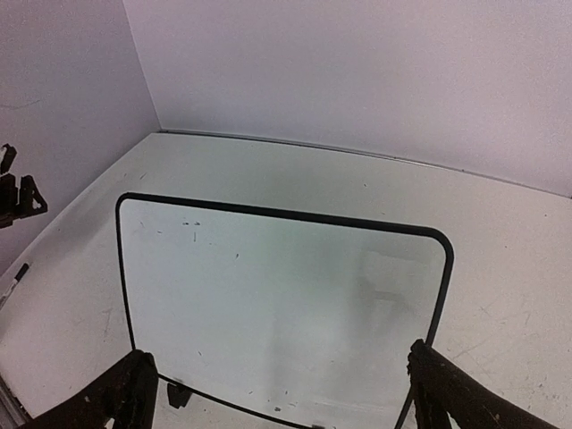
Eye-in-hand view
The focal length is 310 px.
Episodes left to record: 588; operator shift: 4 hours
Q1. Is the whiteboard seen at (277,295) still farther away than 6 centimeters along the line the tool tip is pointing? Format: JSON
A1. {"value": true}

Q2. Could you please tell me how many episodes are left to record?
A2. There are 588 episodes left to record.

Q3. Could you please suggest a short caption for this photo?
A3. Gripper above a dark-edged white board

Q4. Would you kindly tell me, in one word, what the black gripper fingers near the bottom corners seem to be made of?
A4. Plastic

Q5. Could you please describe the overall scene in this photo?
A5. A white rectangular panel with a dark border and rounded corners lies on a pale, scuffed surface with plain light walls behind it. Dark gripper fingers reach in from the bottom corners, and another dark object pokes in at the left edge.

